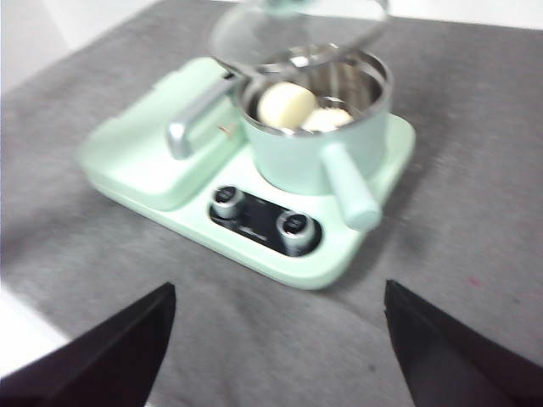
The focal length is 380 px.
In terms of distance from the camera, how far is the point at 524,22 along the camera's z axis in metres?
0.66

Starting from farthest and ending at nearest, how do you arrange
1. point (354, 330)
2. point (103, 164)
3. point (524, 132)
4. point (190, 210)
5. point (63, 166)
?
point (63, 166), point (524, 132), point (103, 164), point (190, 210), point (354, 330)

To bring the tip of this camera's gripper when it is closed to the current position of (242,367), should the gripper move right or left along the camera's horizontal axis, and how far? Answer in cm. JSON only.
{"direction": "left", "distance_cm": 3.4}

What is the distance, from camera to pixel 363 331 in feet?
1.17

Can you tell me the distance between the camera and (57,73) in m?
0.83

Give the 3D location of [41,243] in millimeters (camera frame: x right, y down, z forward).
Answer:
(-306, 54, 498)

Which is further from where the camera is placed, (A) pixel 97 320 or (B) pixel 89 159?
(B) pixel 89 159

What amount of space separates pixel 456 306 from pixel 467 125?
274mm

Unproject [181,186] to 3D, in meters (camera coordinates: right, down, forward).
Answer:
(-0.105, -0.018, 0.416)

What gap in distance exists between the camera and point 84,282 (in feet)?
1.46

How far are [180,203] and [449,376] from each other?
36.9 centimetres

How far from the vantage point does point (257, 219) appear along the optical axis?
0.39 meters

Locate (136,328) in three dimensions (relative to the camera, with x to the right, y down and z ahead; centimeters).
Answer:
(-3.5, 3.1, 9.5)

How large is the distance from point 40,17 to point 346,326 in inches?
61.08

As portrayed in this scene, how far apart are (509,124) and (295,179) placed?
0.32 metres

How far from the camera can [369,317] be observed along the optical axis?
1.194ft

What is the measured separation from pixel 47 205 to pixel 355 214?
0.46 meters

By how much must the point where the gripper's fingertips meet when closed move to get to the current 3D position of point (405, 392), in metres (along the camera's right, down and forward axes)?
(0.103, 0.127, 0.194)

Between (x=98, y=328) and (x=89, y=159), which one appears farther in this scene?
(x=89, y=159)

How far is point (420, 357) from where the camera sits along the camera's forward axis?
0.316ft

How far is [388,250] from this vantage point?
410 mm

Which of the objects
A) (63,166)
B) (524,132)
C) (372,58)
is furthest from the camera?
(63,166)

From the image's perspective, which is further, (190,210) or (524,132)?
(524,132)

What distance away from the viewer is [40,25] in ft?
4.47

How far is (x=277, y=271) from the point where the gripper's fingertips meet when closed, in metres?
0.23

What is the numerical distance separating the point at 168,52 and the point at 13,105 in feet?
1.06

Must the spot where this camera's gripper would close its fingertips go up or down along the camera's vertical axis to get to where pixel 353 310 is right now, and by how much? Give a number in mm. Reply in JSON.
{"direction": "down", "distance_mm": 76}
